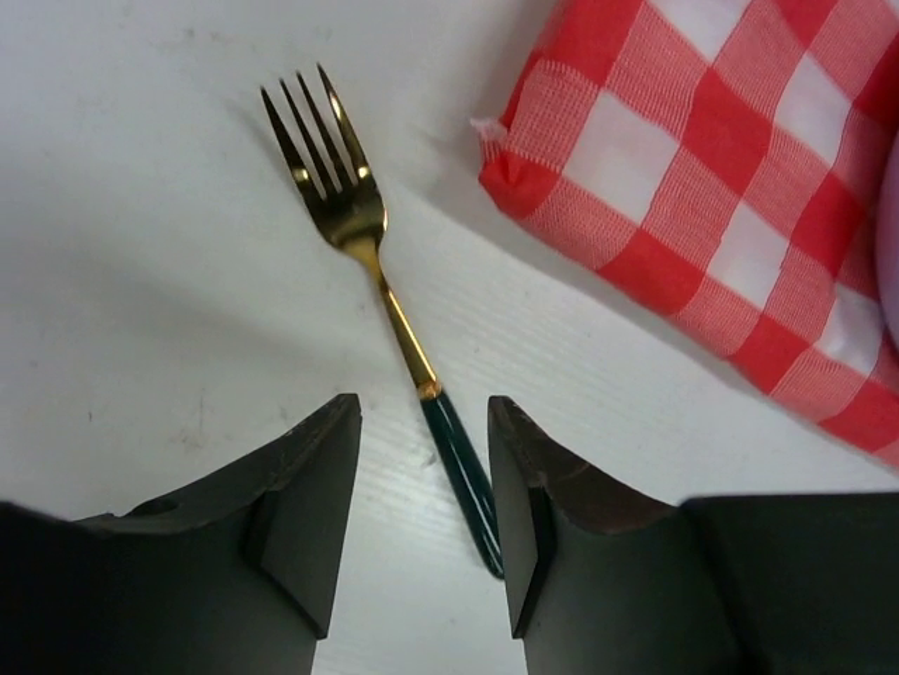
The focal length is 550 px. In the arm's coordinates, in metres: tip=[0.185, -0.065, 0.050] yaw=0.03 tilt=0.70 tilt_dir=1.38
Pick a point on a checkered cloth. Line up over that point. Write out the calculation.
Checkered cloth: at (701, 182)
Where the gripper would land: (413, 366)
Offset right in the picture ≈ 0.088 m
Offset up in the picture ≈ 0.061 m
Picture right, in the arm's axes = (cos(yaw), sin(yaw)) = (cos(0.03), sin(0.03)) = (1.000, 0.030)
Picture up, in the arm's axes = (-sin(yaw), cos(yaw)) = (-0.030, 1.000)
Move = offset right * picture right + offset up * picture up = 0.088 * (1.000, 0.030) + 0.061 * (-0.030, 1.000) = (0.086, 0.064) m
New position = tip + move = (0.185, -0.065) + (0.086, 0.064) = (0.271, -0.001) m
Length of the move = sqrt(0.086^2 + 0.064^2) = 0.107 m
Lined up before moving (within 0.02 m)? 0.107 >= 0.02, so no
